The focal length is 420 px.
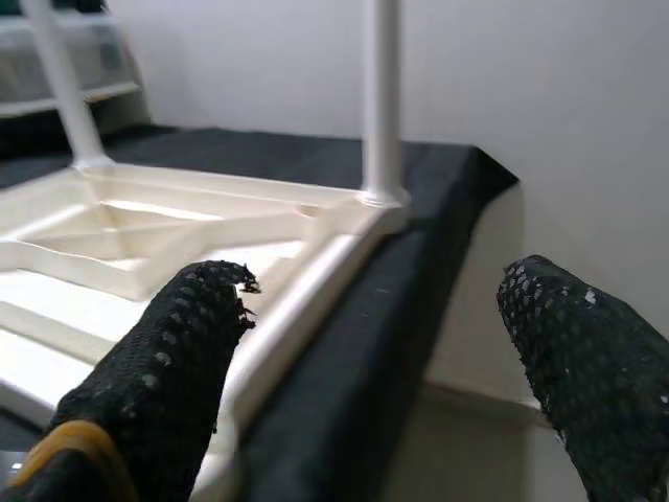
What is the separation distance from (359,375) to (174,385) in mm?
231

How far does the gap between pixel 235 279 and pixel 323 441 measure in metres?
0.174

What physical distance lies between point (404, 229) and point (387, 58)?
0.170m

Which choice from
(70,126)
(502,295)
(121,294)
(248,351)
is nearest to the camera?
(502,295)

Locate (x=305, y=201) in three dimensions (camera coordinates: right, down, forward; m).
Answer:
(-0.033, -0.049, 0.451)

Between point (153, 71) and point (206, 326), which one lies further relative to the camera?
point (153, 71)

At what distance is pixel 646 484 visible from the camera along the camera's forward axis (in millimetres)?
65

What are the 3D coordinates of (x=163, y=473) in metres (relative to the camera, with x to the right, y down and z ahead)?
(-0.026, 0.033, 0.064)

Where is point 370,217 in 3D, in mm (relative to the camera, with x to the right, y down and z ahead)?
(32, -30, 413)

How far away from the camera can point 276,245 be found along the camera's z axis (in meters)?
0.413

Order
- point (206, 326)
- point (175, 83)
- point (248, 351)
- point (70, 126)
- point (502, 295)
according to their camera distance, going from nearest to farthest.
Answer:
point (206, 326)
point (502, 295)
point (248, 351)
point (70, 126)
point (175, 83)

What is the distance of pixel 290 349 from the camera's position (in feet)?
0.932

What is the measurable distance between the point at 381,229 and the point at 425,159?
0.279 metres

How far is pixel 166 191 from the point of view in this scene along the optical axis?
1.679ft

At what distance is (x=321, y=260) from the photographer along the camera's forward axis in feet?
1.131

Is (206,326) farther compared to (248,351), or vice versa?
(248,351)

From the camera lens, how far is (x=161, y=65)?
2.901 feet

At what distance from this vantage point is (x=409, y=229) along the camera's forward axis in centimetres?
45.7

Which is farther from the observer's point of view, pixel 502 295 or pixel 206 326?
pixel 502 295

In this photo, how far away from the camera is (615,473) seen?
64mm

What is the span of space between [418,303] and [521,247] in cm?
45.3

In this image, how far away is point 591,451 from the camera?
70mm

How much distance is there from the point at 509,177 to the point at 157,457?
74.2cm
